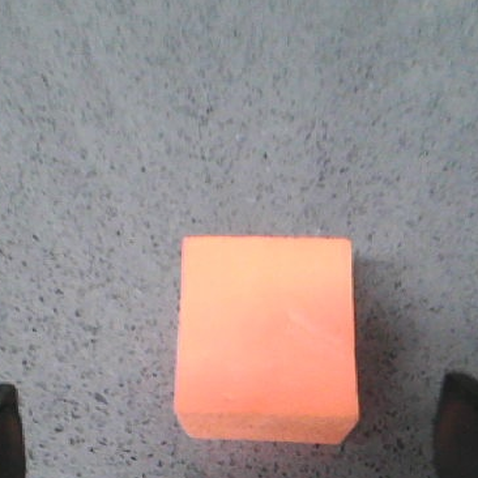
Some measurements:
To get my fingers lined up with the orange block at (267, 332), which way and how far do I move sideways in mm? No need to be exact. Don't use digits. right ten millimetres
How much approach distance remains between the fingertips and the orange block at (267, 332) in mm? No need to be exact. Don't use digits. ninety-one millimetres
